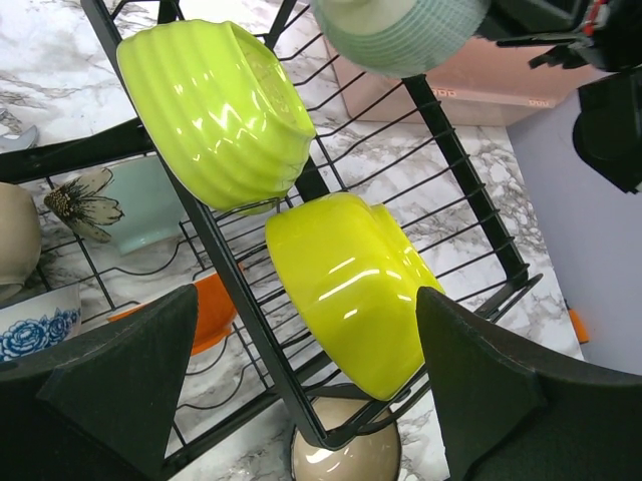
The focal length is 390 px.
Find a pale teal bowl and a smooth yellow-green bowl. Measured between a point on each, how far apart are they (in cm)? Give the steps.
Pale teal bowl: at (125, 205), depth: about 29.9 cm
Smooth yellow-green bowl: at (351, 271), depth: about 16.7 cm
Difference in the image plane: about 16.9 cm
Depth difference = 29.9 - 16.7 = 13.2 cm
Straight-line distance = sqrt(difference in the image plane^2 + depth difference^2) = sqrt(16.9^2 + 13.2^2) = 21.4 cm
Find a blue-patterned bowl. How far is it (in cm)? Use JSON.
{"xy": [38, 323], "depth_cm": 25.1}
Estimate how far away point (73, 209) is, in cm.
29.5
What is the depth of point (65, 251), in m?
0.366
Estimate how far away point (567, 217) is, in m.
0.738
